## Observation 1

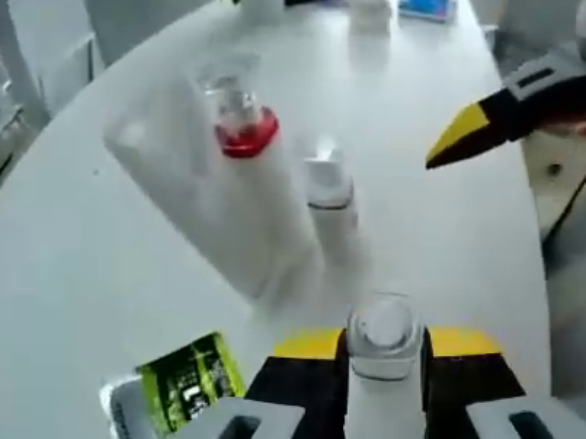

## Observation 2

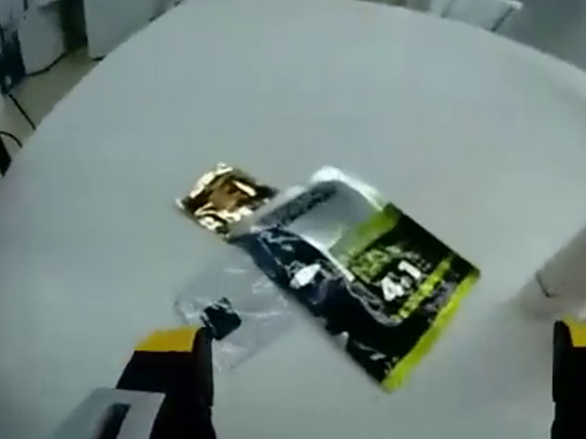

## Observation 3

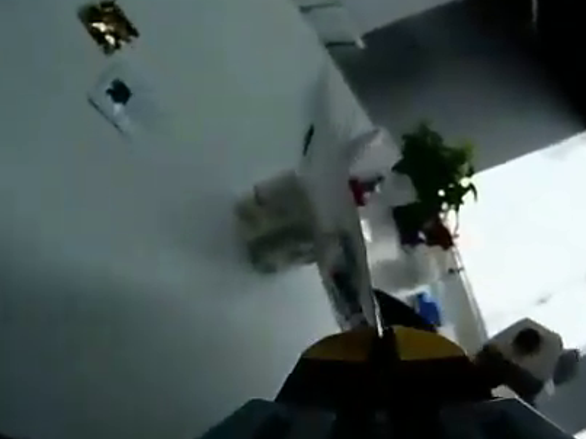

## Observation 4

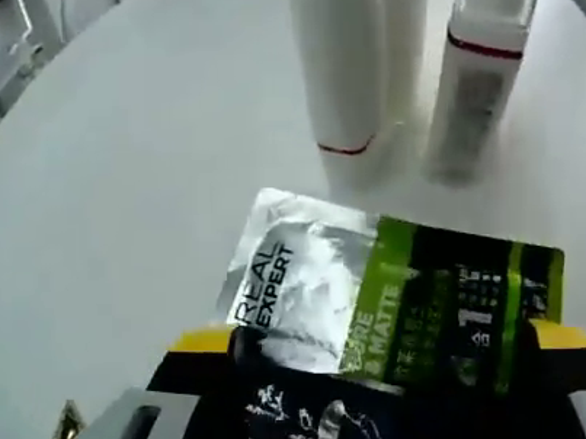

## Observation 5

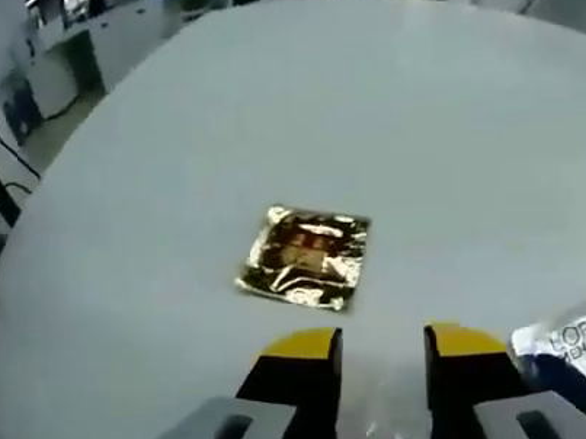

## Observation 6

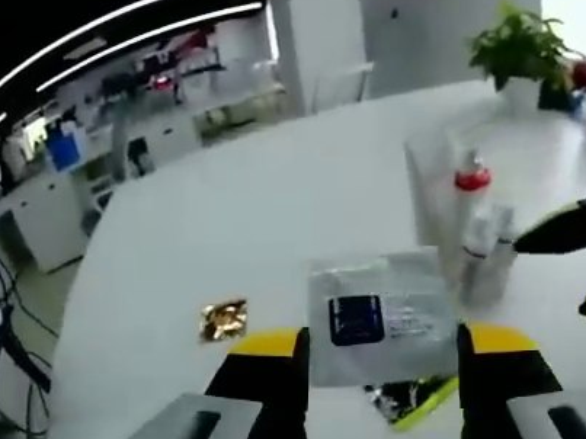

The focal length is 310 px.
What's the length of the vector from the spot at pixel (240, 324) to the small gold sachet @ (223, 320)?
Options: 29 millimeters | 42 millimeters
29 millimeters
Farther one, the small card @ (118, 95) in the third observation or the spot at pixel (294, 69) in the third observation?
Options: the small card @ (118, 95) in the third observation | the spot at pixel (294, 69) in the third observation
the spot at pixel (294, 69) in the third observation
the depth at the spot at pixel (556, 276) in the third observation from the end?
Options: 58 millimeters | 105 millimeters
105 millimeters
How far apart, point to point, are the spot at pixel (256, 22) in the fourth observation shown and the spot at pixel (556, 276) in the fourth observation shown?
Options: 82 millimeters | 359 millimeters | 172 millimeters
359 millimeters
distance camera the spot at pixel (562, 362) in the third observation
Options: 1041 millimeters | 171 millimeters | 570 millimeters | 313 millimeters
171 millimeters
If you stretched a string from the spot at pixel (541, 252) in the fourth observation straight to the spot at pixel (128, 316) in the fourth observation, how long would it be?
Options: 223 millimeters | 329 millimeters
223 millimeters
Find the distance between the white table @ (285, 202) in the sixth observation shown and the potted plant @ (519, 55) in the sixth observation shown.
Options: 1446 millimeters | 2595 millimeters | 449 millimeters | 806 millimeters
806 millimeters
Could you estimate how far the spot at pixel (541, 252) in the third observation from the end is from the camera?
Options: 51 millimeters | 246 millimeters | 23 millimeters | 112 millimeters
112 millimeters
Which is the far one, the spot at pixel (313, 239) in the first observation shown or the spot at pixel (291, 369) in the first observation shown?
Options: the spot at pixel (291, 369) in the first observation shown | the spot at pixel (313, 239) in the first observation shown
the spot at pixel (313, 239) in the first observation shown
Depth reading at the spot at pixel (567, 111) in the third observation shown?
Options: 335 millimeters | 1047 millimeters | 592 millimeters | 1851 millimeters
1851 millimeters
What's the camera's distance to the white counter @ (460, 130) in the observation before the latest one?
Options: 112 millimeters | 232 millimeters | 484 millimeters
232 millimeters
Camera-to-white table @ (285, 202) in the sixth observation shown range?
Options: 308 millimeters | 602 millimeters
602 millimeters
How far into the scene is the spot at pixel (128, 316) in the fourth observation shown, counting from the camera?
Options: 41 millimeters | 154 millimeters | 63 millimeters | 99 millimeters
154 millimeters
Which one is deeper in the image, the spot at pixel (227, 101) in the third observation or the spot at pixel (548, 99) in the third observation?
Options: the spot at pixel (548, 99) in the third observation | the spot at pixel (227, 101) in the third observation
the spot at pixel (548, 99) in the third observation
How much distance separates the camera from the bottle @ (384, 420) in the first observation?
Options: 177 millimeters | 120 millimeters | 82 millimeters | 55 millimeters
177 millimeters
